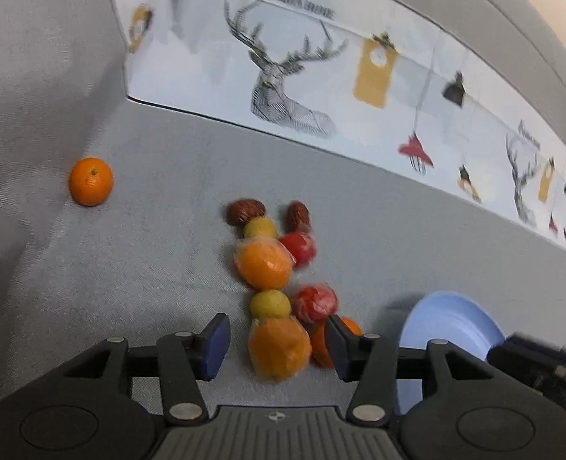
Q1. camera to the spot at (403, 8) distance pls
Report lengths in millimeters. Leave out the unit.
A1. 388

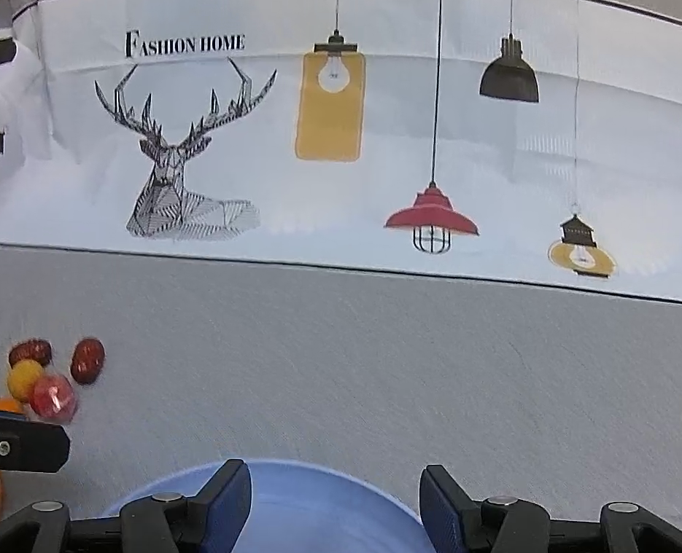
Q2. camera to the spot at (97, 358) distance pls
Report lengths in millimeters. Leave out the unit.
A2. 338

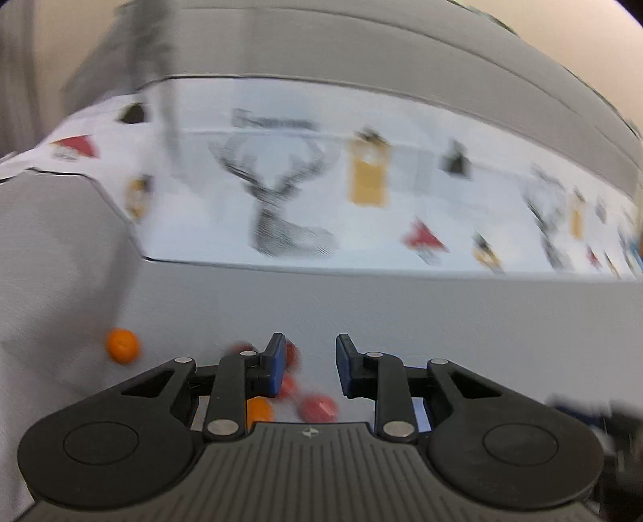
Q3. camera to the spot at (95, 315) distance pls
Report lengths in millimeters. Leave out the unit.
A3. 245

